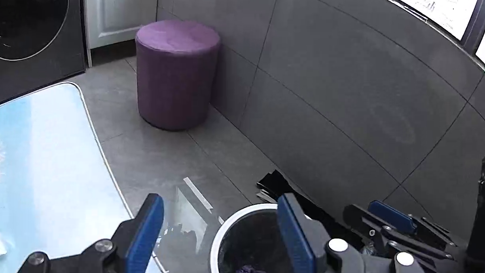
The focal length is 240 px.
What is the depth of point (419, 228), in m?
0.163
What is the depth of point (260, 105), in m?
0.865
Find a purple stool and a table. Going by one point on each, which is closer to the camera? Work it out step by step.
Purple stool: at (177, 73), depth ≈ 76.5 cm
Table: at (38, 144), depth ≈ 24.1 cm
Compare the depths: 24.1 < 76.5
Closer: table
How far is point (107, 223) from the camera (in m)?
0.201
